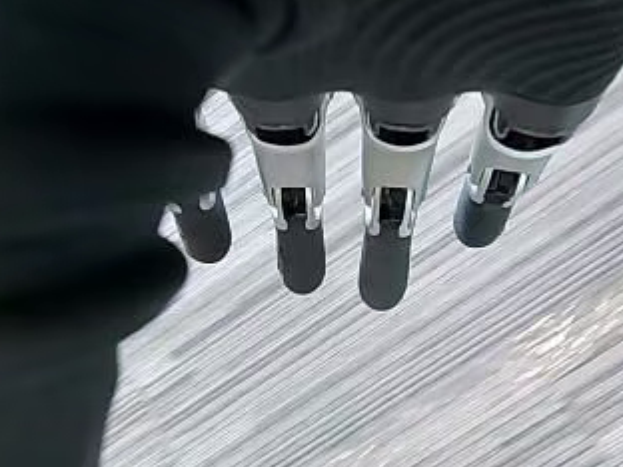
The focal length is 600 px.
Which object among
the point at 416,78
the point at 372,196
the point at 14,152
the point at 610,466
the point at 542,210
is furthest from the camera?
the point at 542,210

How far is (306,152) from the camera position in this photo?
14.6cm

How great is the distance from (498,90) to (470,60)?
0.012 metres

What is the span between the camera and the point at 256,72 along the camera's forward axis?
8.1 cm

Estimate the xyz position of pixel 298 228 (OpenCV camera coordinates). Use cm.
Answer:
(-0.3, -0.1, 16.6)

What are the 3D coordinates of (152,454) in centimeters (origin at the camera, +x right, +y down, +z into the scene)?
(-17.5, 24.3, 64.9)

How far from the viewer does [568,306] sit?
551 mm

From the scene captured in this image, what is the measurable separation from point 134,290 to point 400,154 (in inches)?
4.03

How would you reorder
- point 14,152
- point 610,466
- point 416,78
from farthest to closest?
point 610,466, point 416,78, point 14,152

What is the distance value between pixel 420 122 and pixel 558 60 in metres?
0.046

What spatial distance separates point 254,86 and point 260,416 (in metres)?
0.574

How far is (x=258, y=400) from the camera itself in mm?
624

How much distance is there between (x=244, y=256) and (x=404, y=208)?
527 millimetres

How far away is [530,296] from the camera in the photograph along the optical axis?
566 millimetres

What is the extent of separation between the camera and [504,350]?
557mm

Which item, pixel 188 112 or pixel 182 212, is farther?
pixel 182 212

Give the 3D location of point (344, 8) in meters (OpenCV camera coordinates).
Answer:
(0.003, -0.022, 0.062)

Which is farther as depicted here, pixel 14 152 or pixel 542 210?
pixel 542 210

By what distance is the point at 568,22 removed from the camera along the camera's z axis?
0.070m

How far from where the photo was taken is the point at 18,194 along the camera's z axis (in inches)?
1.70

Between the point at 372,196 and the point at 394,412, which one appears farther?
the point at 394,412

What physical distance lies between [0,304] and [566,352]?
0.566m

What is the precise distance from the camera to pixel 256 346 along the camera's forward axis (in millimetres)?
644
